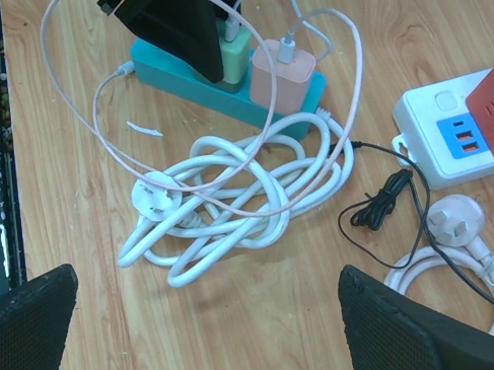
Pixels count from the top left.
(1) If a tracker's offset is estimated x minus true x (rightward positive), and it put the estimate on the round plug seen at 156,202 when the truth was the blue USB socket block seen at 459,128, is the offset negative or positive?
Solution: Negative.
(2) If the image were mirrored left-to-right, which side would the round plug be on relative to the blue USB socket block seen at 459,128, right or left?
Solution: Right.
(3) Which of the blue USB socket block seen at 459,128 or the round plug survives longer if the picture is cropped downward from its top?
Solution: The round plug.
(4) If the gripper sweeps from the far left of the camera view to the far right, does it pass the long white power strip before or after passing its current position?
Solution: After.
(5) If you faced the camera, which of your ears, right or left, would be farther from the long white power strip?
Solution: Right.
